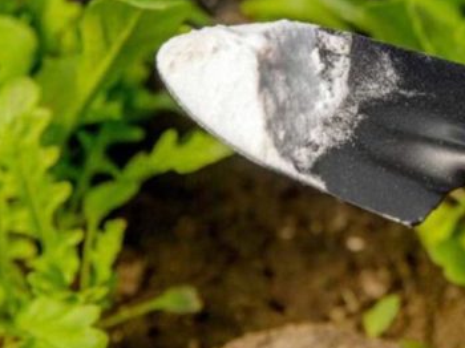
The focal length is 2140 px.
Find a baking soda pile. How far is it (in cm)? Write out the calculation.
Pixel: (274, 90)
Edges: (157, 67), (393, 90)
Span in pixels = sqrt((393 - 157)^2 + (90 - 67)^2) = 237 px
True span: about 6.8 cm
Depth = focal length * true span / span in pixels = 2140 * 6.8 / 237 = 61.4 cm
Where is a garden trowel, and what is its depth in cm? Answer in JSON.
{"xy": [423, 133], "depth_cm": 62.6}
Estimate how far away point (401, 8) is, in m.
0.748
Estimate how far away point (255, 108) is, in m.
0.607
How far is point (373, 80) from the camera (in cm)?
63.2
